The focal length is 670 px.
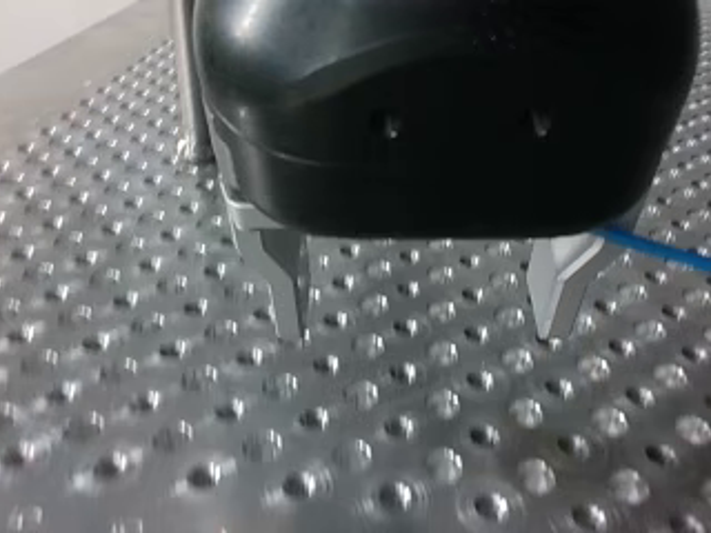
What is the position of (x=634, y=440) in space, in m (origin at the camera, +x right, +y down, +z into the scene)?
(0.065, 0.041, 0.156)

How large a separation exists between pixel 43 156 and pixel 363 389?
186mm

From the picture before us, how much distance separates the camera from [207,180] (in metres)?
0.266

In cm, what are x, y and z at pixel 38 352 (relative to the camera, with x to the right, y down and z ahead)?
(-8.1, 2.2, 17.4)

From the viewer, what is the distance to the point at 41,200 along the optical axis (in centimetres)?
24.5

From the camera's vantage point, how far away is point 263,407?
0.160 m

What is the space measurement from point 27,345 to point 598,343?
0.501ft

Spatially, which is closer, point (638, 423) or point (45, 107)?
point (638, 423)

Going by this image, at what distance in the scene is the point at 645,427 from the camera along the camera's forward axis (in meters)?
0.160

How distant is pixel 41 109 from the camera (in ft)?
1.057

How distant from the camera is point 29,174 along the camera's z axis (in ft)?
0.864

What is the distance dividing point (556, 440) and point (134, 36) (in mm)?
393

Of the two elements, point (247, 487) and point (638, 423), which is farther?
point (638, 423)

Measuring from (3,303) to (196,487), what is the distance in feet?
0.297

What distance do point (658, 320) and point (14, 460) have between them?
0.172m

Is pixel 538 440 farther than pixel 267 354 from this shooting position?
No

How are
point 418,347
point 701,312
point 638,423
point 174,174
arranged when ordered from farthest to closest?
1. point 174,174
2. point 701,312
3. point 418,347
4. point 638,423

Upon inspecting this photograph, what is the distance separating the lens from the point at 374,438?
6.02 inches

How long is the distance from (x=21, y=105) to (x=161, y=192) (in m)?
0.121

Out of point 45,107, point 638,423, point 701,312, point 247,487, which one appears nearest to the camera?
point 247,487

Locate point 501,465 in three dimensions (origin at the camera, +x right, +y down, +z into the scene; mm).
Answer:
(32, 44, 147)

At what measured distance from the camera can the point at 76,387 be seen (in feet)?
0.537

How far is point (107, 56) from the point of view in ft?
1.328
